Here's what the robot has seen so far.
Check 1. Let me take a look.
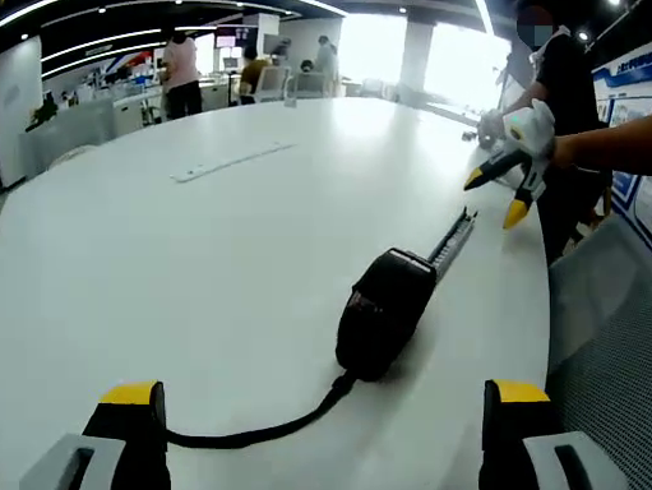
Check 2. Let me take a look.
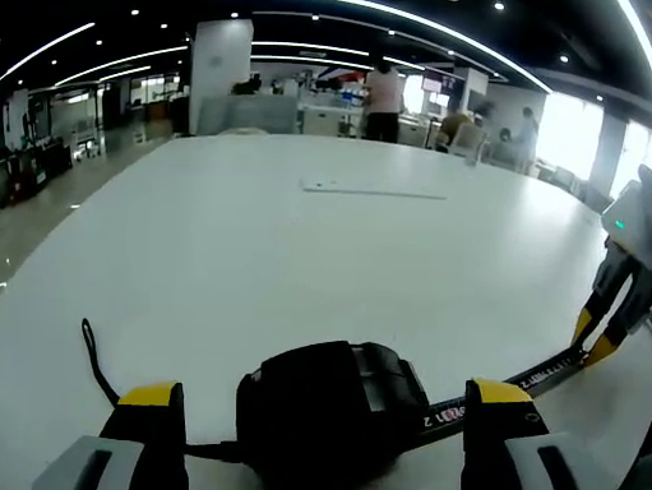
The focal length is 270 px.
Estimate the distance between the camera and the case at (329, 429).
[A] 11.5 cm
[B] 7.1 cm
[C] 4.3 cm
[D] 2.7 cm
[B] 7.1 cm
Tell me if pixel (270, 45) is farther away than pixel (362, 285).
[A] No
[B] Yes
[B] Yes
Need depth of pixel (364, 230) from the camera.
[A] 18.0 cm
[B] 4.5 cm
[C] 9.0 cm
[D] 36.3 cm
[D] 36.3 cm
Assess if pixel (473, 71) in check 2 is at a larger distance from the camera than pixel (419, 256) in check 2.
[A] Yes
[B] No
[A] Yes
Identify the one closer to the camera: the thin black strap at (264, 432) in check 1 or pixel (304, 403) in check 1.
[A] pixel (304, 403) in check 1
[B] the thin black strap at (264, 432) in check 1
[B] the thin black strap at (264, 432) in check 1
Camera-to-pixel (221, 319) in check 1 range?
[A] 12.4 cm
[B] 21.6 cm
[B] 21.6 cm
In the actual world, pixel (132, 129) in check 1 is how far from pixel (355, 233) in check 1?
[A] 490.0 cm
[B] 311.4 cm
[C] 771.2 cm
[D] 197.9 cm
[B] 311.4 cm
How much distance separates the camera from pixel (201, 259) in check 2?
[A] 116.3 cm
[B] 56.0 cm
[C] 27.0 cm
[C] 27.0 cm
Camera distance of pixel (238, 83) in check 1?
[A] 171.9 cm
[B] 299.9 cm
[B] 299.9 cm
